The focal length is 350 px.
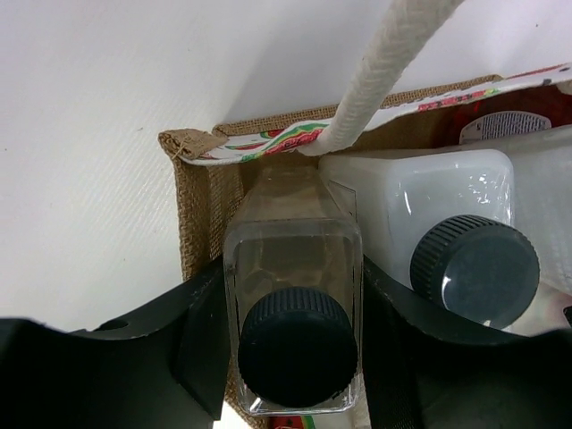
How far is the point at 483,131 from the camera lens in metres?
0.199

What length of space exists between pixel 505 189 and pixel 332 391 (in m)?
0.085

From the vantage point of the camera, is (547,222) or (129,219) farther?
(129,219)

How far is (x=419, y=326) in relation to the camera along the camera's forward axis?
0.073 meters

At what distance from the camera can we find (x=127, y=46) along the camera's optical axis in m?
0.245

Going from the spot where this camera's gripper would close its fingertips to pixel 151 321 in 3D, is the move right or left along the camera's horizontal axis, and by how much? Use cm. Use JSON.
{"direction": "left", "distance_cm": 3.2}

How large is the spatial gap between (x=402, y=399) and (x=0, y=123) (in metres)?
0.307

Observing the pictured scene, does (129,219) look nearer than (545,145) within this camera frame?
No

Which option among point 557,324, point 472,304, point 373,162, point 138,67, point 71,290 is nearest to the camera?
point 472,304

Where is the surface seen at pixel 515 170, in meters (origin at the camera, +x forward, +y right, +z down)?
(0.124, 0.080, -0.016)

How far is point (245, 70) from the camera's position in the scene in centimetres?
25.4

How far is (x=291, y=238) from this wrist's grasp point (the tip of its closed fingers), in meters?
0.036

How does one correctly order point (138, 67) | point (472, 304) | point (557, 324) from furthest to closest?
point (138, 67) → point (557, 324) → point (472, 304)

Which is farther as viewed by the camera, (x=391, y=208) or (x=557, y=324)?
(x=557, y=324)

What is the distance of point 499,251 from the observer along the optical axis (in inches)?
3.94

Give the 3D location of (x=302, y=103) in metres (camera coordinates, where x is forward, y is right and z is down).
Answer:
(0.261, 0.009, -0.084)

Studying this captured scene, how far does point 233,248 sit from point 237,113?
0.556ft

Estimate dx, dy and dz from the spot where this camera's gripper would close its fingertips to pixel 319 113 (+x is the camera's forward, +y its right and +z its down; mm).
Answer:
(111, 21, -95)

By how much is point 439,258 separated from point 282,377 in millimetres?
56

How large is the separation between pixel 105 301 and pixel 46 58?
183 millimetres

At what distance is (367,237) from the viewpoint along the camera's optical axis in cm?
13.2

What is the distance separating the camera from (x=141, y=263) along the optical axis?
0.272 metres

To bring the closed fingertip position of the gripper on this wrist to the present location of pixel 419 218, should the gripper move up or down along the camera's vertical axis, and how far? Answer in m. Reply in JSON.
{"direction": "up", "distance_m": 0.018}

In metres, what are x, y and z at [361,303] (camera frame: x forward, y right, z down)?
(0.118, 0.024, 0.030)

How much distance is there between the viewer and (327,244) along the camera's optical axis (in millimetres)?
115

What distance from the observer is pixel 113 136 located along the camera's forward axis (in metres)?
0.254

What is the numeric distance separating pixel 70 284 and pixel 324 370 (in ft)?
0.828
